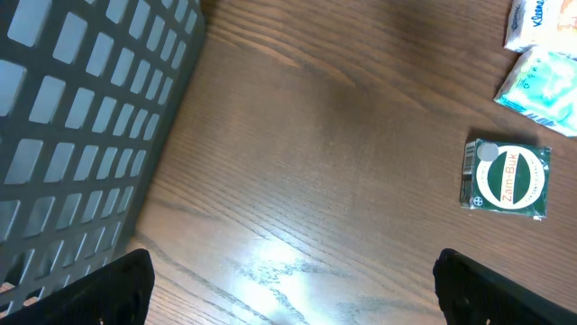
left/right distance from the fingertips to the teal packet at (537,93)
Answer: right 0.217 metres
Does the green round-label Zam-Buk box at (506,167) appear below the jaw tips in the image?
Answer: no
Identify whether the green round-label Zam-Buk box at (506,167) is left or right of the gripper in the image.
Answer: right
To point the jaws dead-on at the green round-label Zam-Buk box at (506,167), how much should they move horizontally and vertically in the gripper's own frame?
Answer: right 0.192 metres and down 0.044 metres
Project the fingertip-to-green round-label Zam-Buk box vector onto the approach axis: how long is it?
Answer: 0.159 metres
